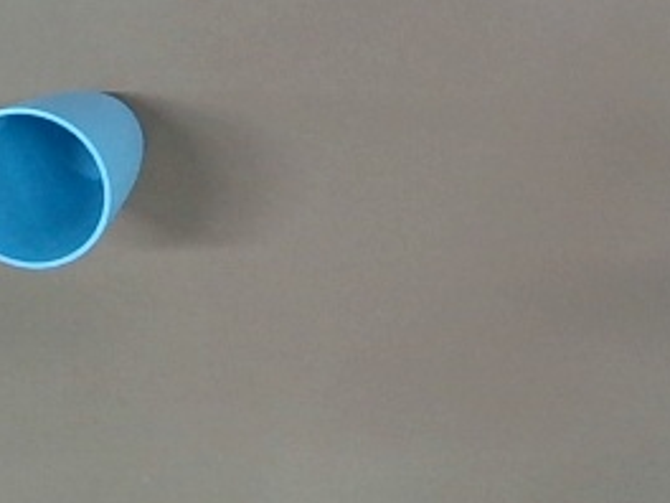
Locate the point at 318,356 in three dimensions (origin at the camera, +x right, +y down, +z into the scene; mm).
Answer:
(-9, 63, 604)

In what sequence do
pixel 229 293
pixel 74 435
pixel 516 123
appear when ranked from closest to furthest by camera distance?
1. pixel 516 123
2. pixel 229 293
3. pixel 74 435

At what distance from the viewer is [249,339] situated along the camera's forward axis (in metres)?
0.60

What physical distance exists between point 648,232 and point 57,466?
39.5 centimetres

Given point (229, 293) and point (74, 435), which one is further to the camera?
point (74, 435)

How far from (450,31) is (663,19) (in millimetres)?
116

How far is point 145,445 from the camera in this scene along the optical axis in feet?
2.08

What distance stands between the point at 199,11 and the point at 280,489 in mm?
302

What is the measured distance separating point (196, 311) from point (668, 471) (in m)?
0.31

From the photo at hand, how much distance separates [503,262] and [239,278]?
15.6 centimetres

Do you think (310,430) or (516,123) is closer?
(516,123)

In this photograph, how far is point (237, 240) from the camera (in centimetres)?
58.2

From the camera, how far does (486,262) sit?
22.59 inches

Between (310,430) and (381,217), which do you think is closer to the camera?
(381,217)

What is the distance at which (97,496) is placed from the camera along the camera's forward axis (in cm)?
65.2

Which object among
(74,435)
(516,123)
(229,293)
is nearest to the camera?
(516,123)

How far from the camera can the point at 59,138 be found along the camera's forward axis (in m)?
0.56

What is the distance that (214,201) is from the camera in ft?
1.89

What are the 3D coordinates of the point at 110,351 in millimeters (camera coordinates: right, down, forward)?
(-135, 60, 615)

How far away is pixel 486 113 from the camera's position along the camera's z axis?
1.782 feet

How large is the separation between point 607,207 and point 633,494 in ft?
0.63

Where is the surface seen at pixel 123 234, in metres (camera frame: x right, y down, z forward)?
(-0.123, -0.011, 0.588)

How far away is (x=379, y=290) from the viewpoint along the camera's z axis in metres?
0.59
